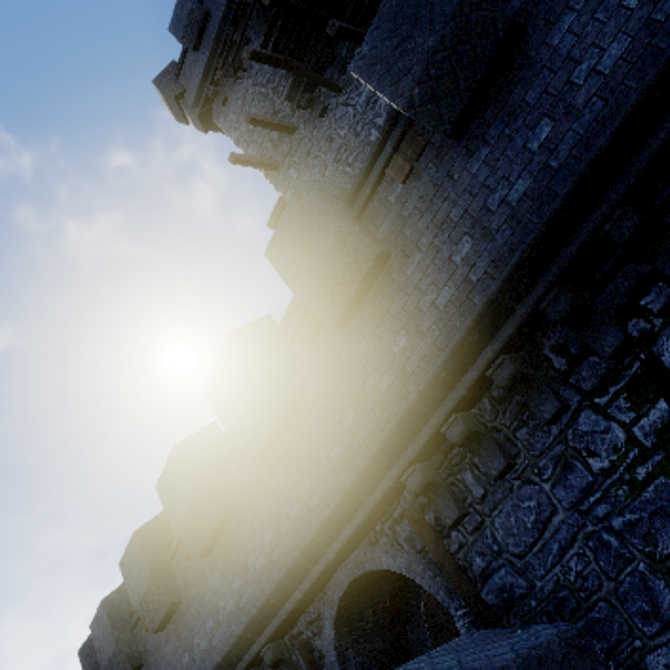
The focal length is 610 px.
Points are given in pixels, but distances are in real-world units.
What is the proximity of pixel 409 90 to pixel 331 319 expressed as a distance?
3194mm

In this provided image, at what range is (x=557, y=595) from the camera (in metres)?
7.31

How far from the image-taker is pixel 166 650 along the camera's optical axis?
13393 mm

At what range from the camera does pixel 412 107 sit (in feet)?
24.1

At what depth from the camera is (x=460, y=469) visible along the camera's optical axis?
8.19m

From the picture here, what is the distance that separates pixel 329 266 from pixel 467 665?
493cm

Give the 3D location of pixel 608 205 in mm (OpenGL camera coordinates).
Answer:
(2638, 1283, -6328)

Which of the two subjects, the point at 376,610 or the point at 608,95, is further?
the point at 376,610

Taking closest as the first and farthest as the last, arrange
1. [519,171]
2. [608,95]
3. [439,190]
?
1. [608,95]
2. [519,171]
3. [439,190]

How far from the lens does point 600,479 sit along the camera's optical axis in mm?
6917

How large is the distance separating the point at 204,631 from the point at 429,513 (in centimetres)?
636

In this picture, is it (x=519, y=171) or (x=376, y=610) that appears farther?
(x=376, y=610)

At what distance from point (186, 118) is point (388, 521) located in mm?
18027

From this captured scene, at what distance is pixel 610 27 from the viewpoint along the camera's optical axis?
6179 mm

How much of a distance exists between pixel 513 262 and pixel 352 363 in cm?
285

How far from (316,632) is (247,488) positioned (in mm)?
2589

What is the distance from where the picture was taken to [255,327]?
10.9 meters

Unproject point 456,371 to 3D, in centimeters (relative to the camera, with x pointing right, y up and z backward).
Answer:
(143, -43, -769)

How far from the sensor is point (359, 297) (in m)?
8.55

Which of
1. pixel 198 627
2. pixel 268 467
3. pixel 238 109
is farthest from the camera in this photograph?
pixel 238 109

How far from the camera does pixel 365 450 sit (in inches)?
344

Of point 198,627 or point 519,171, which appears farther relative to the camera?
point 198,627

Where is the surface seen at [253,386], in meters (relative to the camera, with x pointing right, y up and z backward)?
(-1.37, -0.82, -9.81)
